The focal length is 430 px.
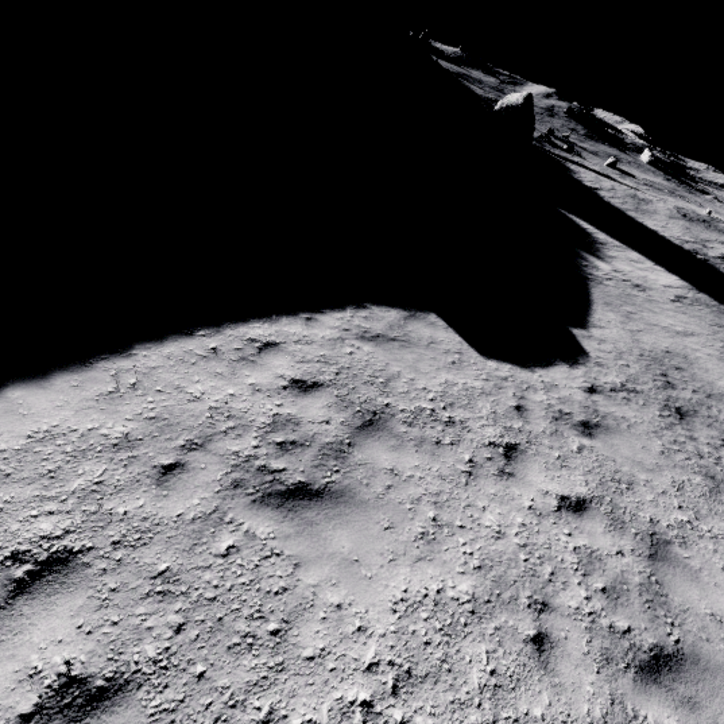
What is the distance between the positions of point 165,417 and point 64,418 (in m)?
1.05

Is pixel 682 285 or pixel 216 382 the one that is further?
pixel 682 285

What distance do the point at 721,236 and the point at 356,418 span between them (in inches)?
1277

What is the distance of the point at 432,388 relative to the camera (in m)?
7.44

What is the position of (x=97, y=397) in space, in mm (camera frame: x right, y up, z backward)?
(-3224, -427, -5140)

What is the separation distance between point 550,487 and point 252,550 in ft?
14.1

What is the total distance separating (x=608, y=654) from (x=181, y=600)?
418 cm

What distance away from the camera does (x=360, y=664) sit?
3695mm

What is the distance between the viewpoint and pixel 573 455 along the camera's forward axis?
282 inches

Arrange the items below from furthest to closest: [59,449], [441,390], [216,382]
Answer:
1. [441,390]
2. [216,382]
3. [59,449]

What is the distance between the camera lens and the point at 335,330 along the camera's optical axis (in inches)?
316

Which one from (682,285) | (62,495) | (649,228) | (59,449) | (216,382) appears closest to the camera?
(62,495)

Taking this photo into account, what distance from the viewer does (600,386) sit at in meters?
9.70

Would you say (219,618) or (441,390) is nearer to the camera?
(219,618)

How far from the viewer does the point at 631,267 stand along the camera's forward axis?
19418 millimetres

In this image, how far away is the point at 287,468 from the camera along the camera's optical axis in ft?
16.8

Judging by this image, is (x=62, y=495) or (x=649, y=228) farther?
(x=649, y=228)

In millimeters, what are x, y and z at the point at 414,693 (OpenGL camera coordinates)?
(423, -2739, -3638)

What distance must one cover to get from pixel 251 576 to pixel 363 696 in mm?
1335

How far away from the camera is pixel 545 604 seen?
4699 millimetres

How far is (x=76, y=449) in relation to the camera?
4.49m

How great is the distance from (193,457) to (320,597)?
2031 millimetres

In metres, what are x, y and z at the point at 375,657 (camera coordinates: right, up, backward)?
(0.10, -2.54, -3.77)
